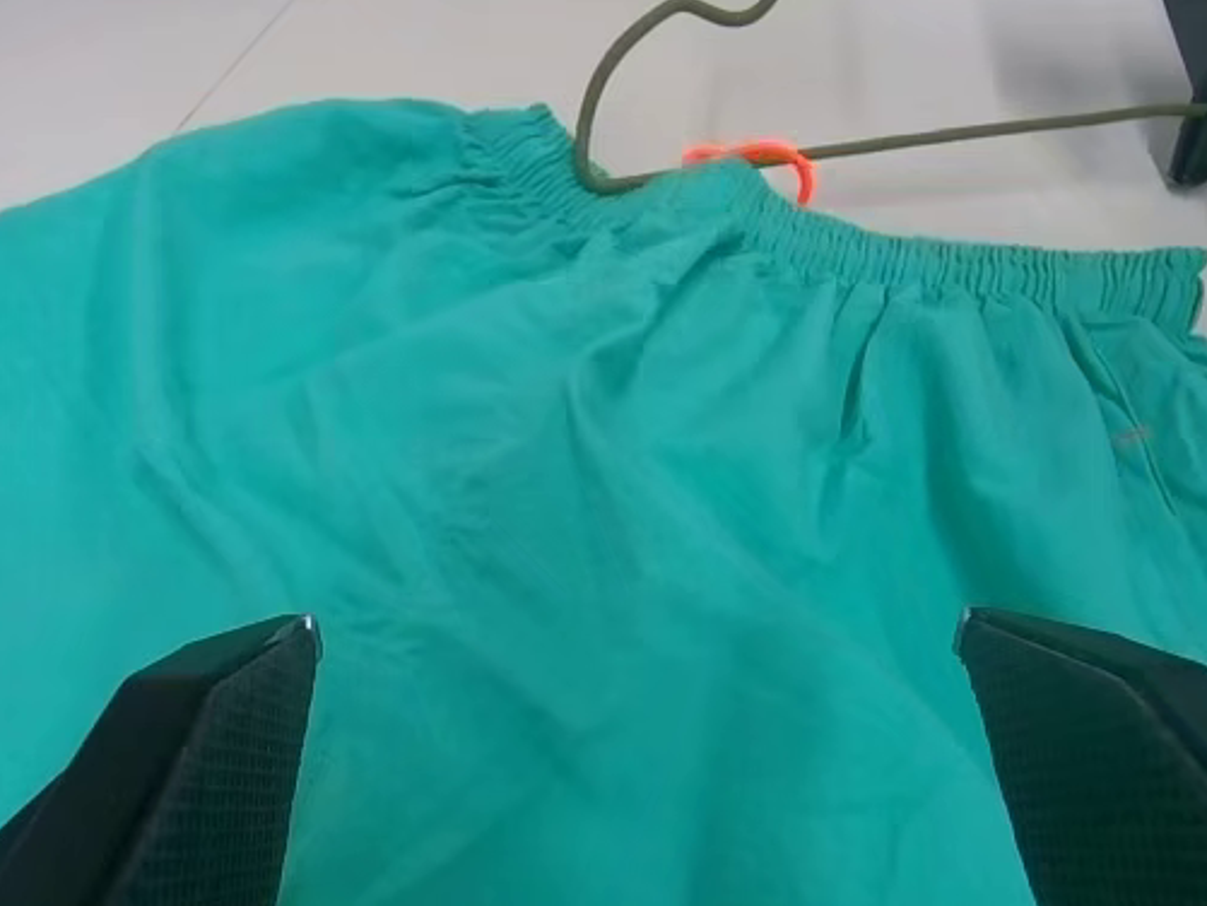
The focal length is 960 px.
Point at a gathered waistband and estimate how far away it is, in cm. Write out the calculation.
Position in the image: (514, 143)
Edges: (471, 149), (1199, 308)
Apparent size = sqrt((1199 - 471)^2 + (308 - 149)^2) = 745 px
Actual size ≈ 21.7 cm
Depth = focal length * actual size / apparent size = 960 * 21.7 / 745 = 28.0 cm
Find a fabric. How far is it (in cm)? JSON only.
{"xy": [639, 487], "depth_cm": 22.3}
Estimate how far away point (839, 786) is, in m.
0.179
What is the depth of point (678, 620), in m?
0.201
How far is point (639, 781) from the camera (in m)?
0.179
